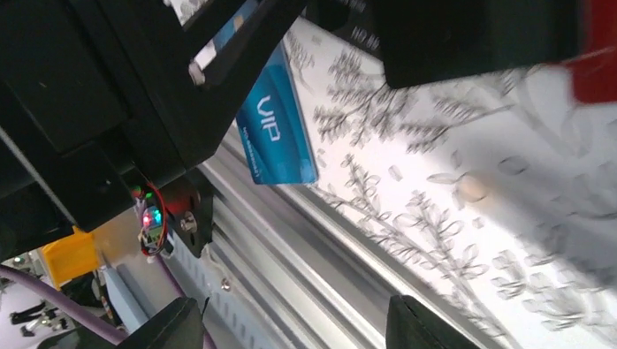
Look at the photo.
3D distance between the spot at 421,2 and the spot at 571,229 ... 74 millimeters.
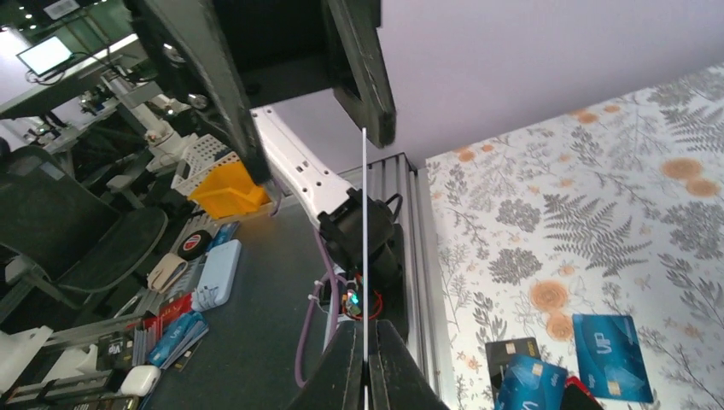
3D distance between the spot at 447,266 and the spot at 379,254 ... 104 millimeters.
